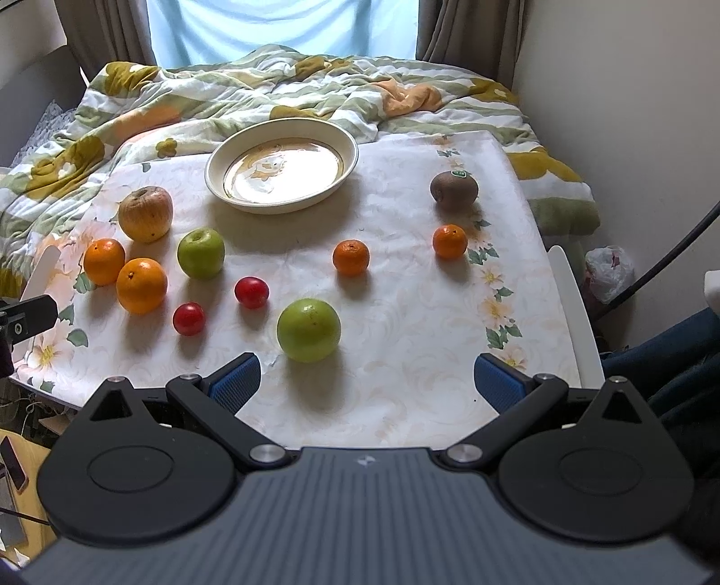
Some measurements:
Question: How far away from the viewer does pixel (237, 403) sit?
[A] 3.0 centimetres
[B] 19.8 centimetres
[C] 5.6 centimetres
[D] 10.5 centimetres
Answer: [D] 10.5 centimetres

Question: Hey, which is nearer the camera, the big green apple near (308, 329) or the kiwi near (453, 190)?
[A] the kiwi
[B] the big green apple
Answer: [B] the big green apple

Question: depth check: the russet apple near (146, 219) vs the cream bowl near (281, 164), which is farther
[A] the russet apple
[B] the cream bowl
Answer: [B] the cream bowl

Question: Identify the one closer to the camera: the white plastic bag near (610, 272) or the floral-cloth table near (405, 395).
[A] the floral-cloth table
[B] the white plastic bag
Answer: [A] the floral-cloth table

